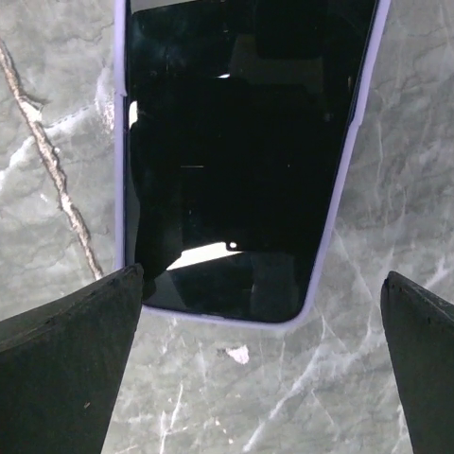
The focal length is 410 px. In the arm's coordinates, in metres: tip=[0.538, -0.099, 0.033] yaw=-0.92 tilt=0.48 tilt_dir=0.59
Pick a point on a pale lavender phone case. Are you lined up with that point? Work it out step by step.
Pale lavender phone case: pixel (377, 27)
Spot straight below the gripper: (261, 269)
Offset right in the image ≈ 0.036 m
Offset up in the image ≈ 0.083 m
Image right, in the arm's axes = (cos(yaw), sin(yaw)) = (cos(-0.92), sin(-0.92)) = (0.606, -0.796)
Image up, in the arm's axes = (-sin(yaw), cos(yaw)) = (0.796, 0.606)
Move = offset right * image right + offset up * image up = 0.036 * (0.606, -0.796) + 0.083 * (0.796, 0.606) = (0.088, 0.022) m
New position = tip + move = (0.538, -0.099) + (0.088, 0.022) = (0.626, -0.077) m
Distance to move = sqrt(0.088^2 + 0.022^2) = 0.091 m
Lined up (within 0.02 m)? 0.091 >= 0.02, so no
